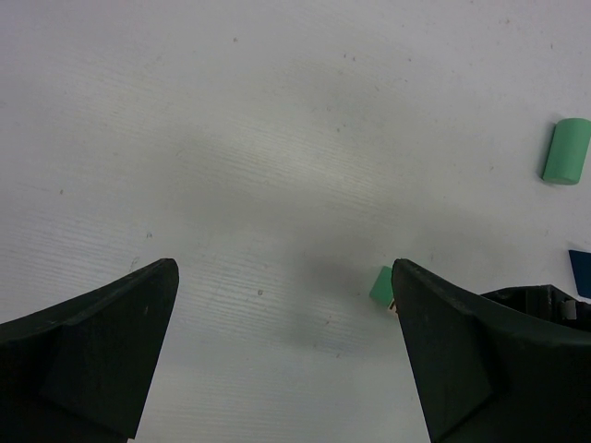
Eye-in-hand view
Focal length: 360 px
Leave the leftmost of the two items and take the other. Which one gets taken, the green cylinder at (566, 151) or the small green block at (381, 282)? the green cylinder
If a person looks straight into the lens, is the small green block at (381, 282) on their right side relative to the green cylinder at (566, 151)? yes
